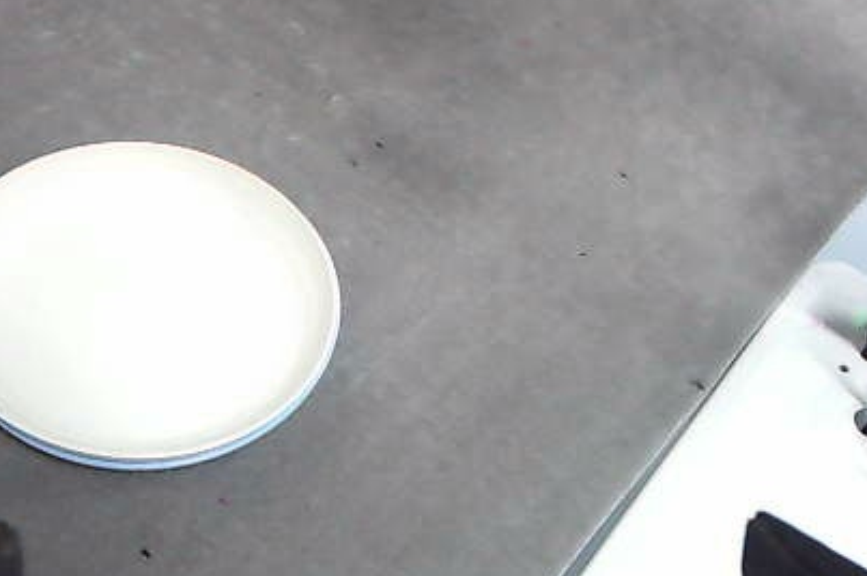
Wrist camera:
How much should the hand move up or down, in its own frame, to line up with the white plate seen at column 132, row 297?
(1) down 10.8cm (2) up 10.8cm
1
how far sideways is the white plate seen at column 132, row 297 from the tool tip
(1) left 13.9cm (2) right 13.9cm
1
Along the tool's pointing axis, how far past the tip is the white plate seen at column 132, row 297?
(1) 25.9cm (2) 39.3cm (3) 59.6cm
2
